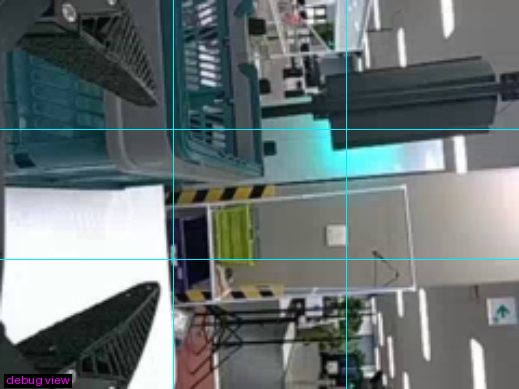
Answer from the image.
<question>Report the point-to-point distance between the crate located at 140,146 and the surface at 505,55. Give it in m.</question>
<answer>3.42 metres</answer>
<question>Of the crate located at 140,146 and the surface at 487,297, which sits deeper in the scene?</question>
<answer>the surface at 487,297</answer>
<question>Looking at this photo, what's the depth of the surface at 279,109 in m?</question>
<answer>1.50 metres</answer>
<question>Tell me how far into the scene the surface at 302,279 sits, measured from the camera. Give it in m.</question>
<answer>2.22 metres</answer>
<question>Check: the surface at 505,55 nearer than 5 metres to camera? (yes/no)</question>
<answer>yes</answer>
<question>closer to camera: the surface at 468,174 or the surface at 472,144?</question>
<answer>the surface at 468,174</answer>
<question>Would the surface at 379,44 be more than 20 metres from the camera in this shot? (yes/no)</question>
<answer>no</answer>
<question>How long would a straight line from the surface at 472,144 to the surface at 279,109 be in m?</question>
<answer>2.78 metres</answer>
